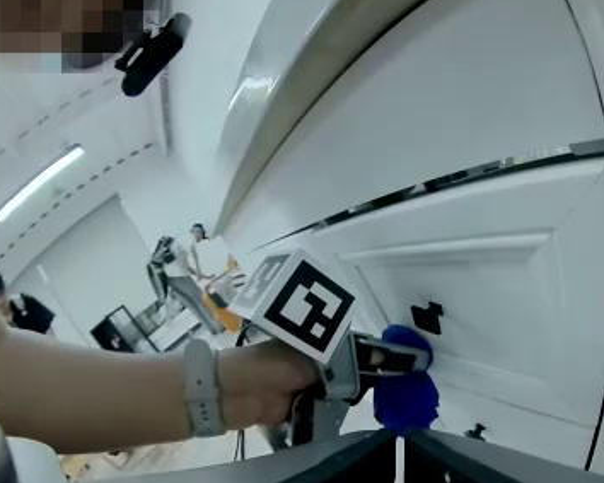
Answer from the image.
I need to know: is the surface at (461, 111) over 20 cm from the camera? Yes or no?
no
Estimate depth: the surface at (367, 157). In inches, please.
7.2
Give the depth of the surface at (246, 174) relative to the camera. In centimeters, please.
34.9
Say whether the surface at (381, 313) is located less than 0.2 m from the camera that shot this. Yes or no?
no
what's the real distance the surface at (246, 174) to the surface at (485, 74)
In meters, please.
0.295
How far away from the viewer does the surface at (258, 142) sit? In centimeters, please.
25.3
